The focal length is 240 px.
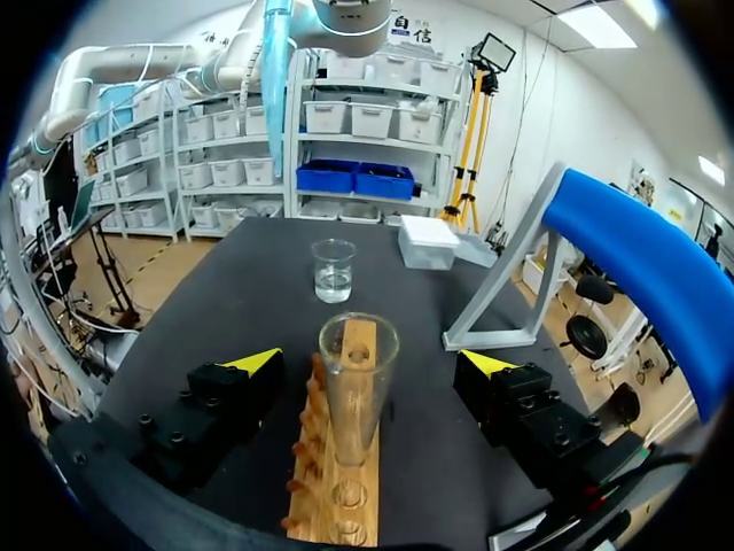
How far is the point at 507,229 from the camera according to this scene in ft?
7.894

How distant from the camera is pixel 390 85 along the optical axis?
127.6cm

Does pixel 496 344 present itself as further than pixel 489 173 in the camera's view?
No

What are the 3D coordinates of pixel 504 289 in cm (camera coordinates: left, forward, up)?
(-27.2, 44.6, -4.4)

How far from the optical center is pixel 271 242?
0.516m

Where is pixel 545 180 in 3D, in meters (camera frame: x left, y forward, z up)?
(-0.186, 0.198, 0.094)

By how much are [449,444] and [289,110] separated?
6.145 ft

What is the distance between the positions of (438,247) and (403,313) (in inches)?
6.40

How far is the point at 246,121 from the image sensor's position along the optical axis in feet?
4.637

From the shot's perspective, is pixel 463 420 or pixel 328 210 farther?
pixel 328 210

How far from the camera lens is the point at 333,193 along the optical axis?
5.498 ft

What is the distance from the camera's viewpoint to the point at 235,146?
1.844 m

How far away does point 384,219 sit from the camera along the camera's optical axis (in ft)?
6.508

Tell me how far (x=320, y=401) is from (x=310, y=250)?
0.341 m

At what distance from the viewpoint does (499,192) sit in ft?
7.121

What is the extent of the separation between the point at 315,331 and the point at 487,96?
1984 mm

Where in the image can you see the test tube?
(353, 396)

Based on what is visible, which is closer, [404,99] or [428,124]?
[428,124]
